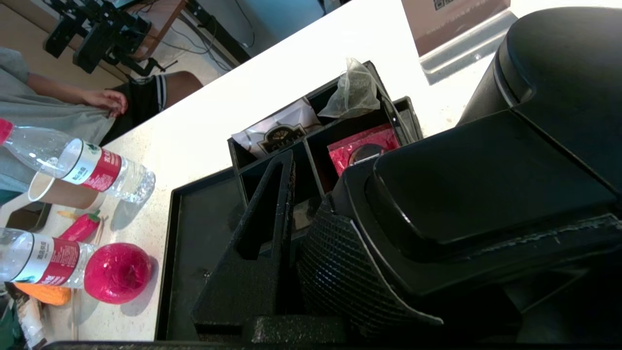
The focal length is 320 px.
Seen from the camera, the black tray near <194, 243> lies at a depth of 43.0cm.
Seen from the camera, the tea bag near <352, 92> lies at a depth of 26.8cm.
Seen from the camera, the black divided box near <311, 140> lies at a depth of 30.8cm.
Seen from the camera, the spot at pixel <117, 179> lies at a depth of 48.1cm.
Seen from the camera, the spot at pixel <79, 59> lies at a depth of 86.8cm.
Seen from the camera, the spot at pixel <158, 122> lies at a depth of 61.9cm.
